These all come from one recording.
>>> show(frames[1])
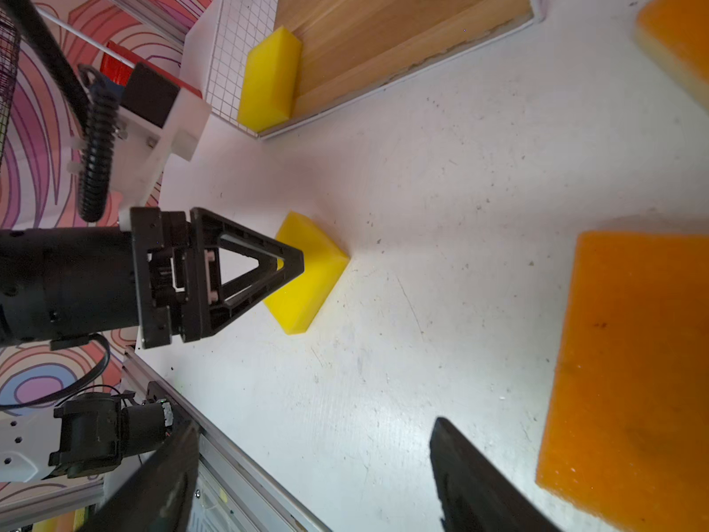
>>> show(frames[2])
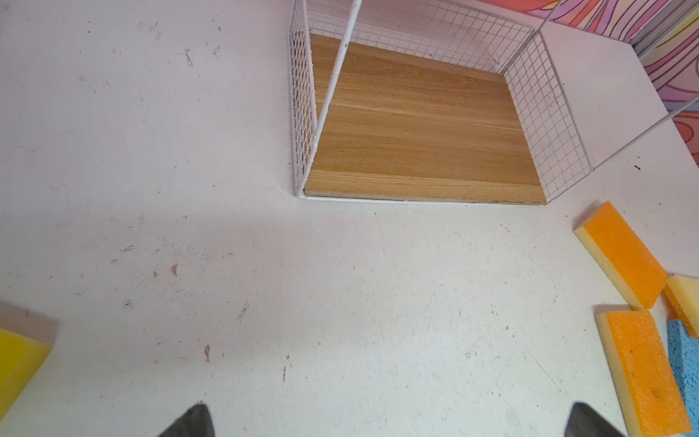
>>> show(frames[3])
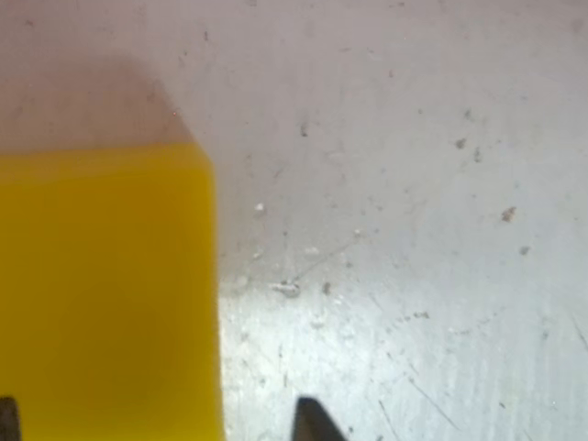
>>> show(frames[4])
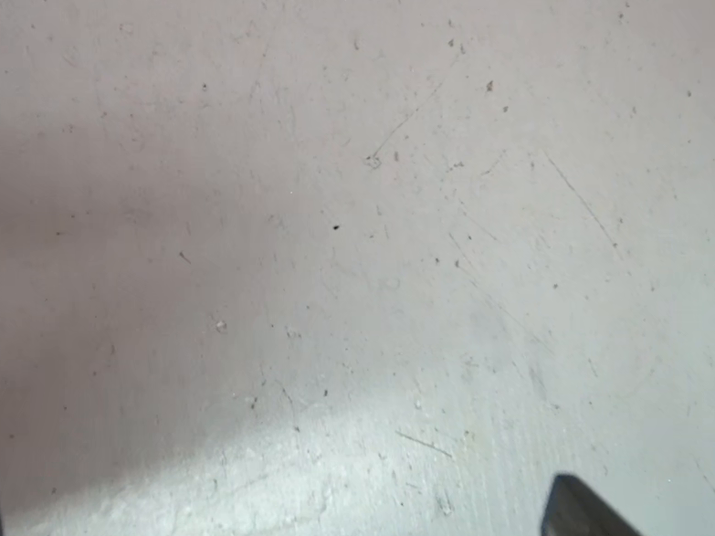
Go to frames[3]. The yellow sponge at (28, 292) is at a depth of 0.109 m.
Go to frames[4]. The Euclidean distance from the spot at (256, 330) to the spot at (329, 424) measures 0.034 m.
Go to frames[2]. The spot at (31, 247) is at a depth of 0.273 m.
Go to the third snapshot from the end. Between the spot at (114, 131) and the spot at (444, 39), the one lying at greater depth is the spot at (444, 39).
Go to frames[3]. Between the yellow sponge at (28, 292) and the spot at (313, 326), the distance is 0.073 m.
